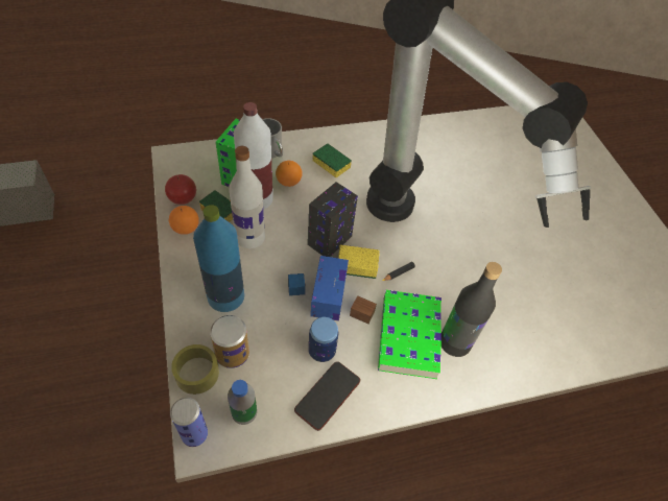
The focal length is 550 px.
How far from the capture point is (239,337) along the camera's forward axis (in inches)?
44.17

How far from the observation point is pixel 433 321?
49.63 inches

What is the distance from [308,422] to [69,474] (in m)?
1.014

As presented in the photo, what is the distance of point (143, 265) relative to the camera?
7.133 feet

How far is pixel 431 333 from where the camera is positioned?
1.242 m

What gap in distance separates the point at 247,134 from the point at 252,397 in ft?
1.949

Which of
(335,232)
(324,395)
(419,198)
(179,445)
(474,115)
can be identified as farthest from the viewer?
(474,115)

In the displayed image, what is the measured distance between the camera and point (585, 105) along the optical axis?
1.160 m

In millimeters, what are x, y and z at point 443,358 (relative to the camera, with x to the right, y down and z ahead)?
(248, 245, 1245)

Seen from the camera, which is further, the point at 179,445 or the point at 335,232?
the point at 335,232

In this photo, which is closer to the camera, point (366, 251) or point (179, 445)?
point (179, 445)

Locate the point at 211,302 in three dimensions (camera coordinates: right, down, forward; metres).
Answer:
(-0.282, 0.119, 1.261)

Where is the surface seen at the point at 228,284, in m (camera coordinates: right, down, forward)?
(-0.230, 0.074, 1.193)

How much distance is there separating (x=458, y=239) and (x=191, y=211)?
2.284 feet

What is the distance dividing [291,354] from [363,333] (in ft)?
0.570

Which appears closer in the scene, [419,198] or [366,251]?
[366,251]

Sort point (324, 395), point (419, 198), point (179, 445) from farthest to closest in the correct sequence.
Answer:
point (419, 198) → point (324, 395) → point (179, 445)

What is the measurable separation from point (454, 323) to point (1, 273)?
71.03 inches

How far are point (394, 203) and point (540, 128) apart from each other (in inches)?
16.77

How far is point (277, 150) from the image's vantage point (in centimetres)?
157.9

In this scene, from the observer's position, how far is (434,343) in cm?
122.7

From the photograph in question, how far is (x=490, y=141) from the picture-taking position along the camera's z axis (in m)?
1.696

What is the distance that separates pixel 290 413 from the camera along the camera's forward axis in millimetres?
1146
